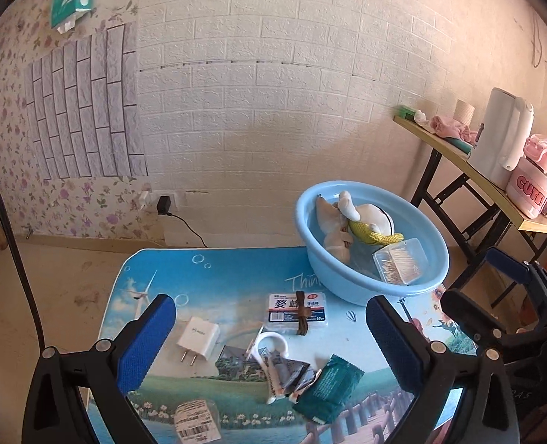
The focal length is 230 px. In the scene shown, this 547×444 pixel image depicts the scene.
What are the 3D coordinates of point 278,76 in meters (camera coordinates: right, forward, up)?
(0.017, 0.597, 0.443)

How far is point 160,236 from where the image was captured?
0.972 m

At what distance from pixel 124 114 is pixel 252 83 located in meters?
0.452

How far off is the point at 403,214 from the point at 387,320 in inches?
14.34

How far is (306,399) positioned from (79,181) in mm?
1110

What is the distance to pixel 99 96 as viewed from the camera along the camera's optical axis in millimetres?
540

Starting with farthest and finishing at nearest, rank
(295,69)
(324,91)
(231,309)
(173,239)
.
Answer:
1. (173,239)
2. (324,91)
3. (295,69)
4. (231,309)

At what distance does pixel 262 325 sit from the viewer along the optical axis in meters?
0.279

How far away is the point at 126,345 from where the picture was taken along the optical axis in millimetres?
61

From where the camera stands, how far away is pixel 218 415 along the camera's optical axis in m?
0.177

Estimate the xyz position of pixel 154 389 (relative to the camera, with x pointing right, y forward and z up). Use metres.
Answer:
(-0.138, 0.187, -0.193)

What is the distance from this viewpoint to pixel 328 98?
2.123 ft

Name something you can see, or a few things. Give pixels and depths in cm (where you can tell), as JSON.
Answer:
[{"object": "barcode sticker", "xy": [194, 422]}, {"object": "dark green foil sachet", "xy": [328, 388], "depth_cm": 20.4}, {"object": "white wall charger", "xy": [198, 334], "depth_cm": 23.3}, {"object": "round light-blue plastic basin", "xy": [343, 283]}, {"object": "white plastic hook", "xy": [270, 343], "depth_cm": 25.8}, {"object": "low counter", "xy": [231, 280], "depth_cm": 33.3}]

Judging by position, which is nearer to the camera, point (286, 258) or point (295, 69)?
point (286, 258)

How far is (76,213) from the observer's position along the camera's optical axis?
2.734 ft

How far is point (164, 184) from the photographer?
80.4 cm

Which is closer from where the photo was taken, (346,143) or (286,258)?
(286,258)

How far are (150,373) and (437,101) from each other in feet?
3.606
